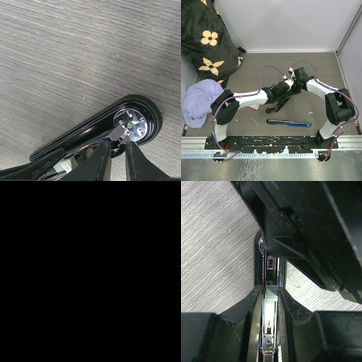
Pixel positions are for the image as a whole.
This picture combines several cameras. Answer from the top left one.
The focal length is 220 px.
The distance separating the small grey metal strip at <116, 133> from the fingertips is 13 mm.
